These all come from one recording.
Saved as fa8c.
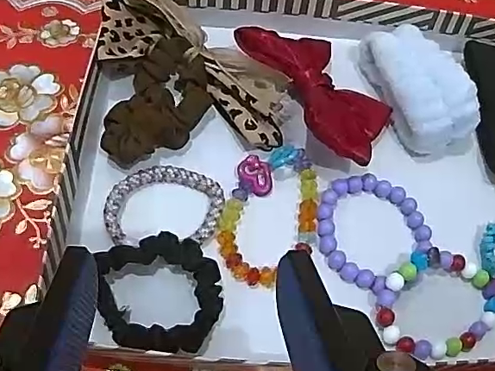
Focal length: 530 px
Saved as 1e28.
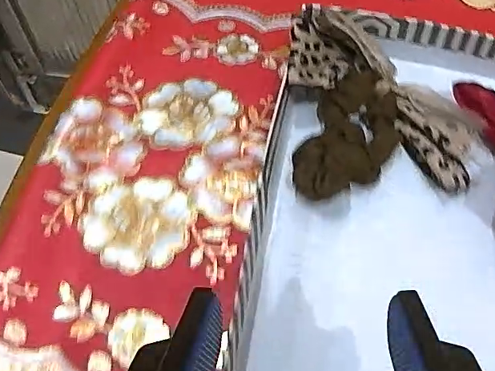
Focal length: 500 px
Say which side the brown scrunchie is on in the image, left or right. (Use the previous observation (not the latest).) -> Left.
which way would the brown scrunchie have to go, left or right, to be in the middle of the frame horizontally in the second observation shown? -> Left.
